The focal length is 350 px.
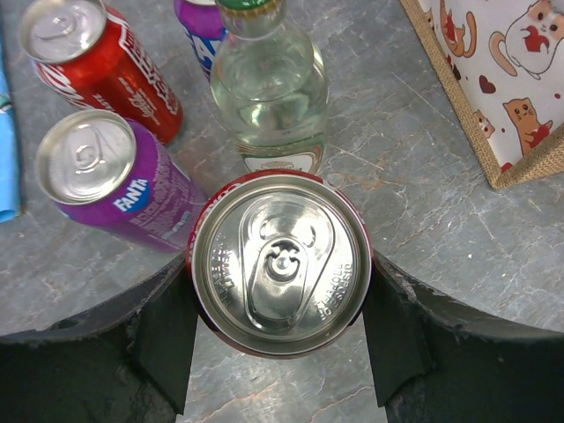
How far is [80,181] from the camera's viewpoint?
172 millimetres

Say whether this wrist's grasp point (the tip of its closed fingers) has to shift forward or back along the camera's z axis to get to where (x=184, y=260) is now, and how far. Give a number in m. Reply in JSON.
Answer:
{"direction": "back", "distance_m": 0.022}

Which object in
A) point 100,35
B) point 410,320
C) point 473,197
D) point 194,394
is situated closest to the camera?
point 410,320

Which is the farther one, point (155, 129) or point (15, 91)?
point (15, 91)

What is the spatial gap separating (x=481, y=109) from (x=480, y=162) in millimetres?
41

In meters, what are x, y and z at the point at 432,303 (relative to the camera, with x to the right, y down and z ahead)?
(0.037, 0.024, 0.088)

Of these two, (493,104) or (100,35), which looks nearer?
(100,35)

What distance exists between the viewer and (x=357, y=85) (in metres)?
0.302

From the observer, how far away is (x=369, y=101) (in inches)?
11.67

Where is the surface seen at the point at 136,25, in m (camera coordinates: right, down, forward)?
(-0.153, -0.188, 0.345)

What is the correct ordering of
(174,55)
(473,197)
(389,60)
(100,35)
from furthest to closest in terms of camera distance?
1. (174,55)
2. (389,60)
3. (473,197)
4. (100,35)

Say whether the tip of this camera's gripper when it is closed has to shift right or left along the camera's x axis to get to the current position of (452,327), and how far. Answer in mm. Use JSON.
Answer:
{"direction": "right", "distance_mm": 35}

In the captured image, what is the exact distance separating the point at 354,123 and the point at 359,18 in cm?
11.3

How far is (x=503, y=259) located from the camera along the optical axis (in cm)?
24.9

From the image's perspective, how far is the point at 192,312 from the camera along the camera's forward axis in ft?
0.394

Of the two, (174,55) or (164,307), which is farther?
(174,55)

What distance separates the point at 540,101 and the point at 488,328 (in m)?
0.203

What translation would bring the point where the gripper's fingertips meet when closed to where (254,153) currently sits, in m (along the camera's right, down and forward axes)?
(-0.017, -0.053, 0.054)

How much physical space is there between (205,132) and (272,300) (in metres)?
0.229

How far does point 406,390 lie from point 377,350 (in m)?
0.028

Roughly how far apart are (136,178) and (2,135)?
9.04 inches

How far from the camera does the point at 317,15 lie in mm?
328

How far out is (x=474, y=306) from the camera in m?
0.242

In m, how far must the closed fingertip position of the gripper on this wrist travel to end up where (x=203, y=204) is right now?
0.128

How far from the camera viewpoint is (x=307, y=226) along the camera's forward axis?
0.363 feet

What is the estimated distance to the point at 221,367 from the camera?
246mm

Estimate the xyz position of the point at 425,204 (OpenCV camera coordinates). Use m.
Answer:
(0.107, -0.005, 0.266)
